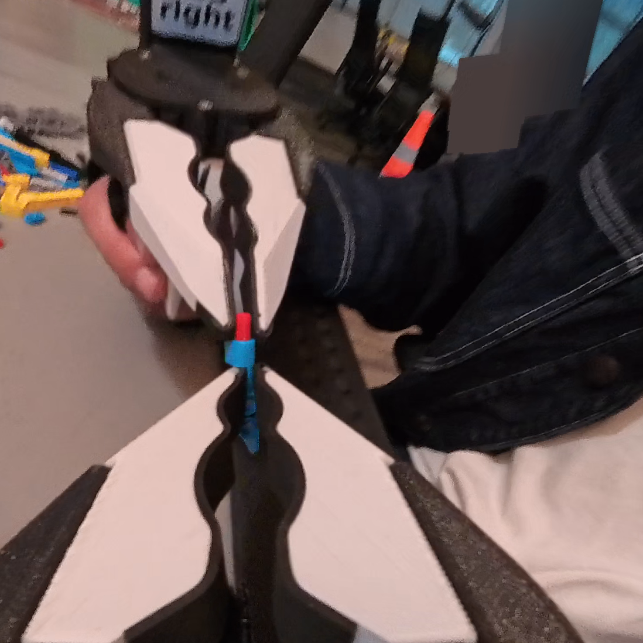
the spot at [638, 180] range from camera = 0.287 m
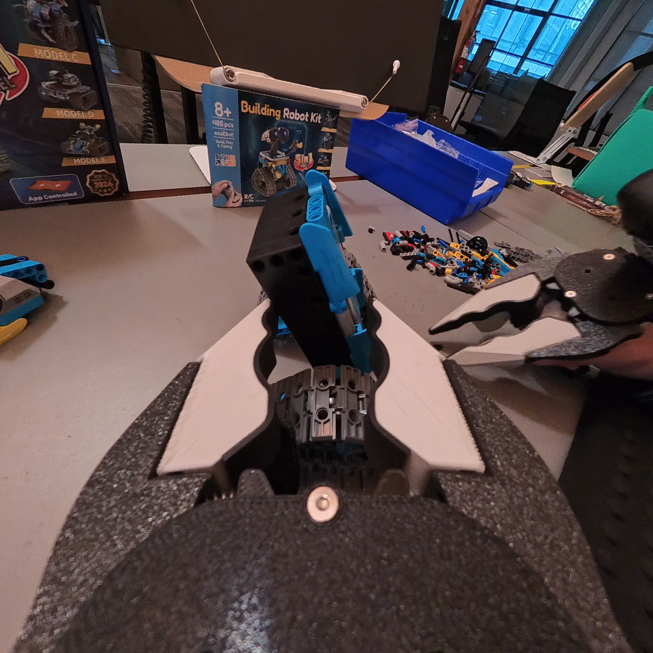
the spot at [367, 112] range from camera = 0.417 m
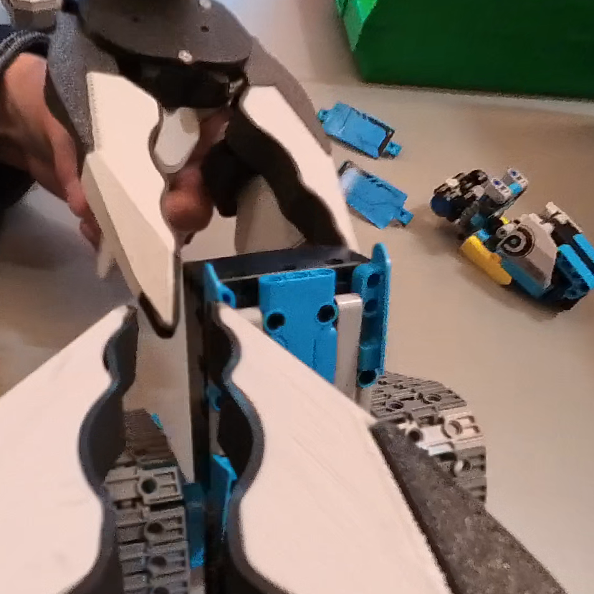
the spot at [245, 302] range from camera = 0.172 m
